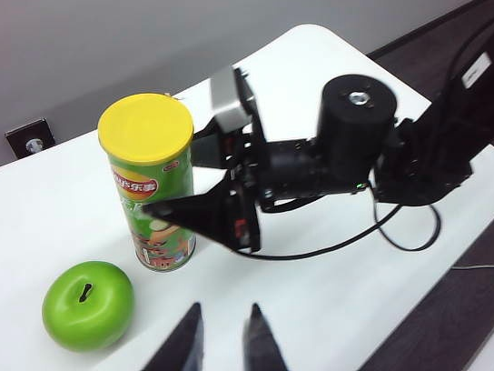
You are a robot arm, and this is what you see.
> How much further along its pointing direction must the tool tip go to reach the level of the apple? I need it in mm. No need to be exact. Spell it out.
one hundred ninety-seven millimetres
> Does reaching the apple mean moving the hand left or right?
left
